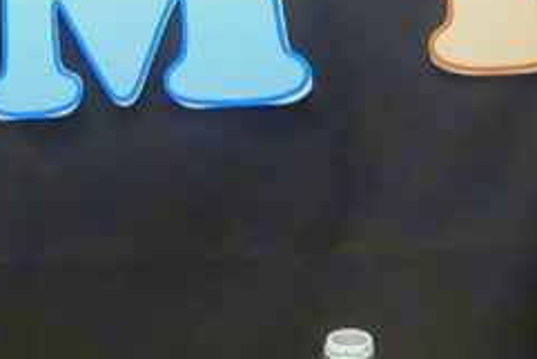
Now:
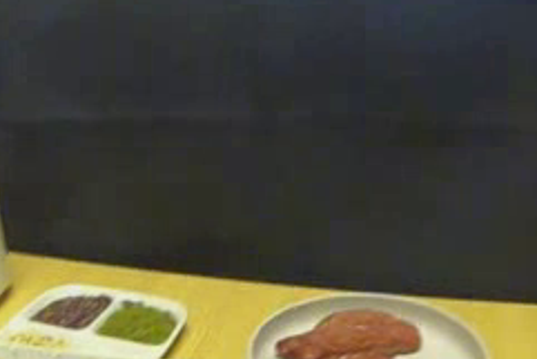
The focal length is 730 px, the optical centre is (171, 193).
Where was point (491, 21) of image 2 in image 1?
[227, 157]
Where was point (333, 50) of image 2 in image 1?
[75, 192]
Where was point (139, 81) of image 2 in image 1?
out of view
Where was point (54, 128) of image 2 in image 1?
out of view
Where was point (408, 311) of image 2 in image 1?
out of view
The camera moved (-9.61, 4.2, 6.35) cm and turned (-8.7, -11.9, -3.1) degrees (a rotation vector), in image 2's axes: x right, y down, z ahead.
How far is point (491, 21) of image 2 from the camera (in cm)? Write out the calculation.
Same point in image 1: (227, 157)
Lens distortion: too large to triangulate
Estimated depth ~ 62.9 cm
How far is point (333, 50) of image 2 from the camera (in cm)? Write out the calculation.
Same point in image 1: (75, 192)
Lens distortion: too large to triangulate
Estimated depth ~ 69.0 cm
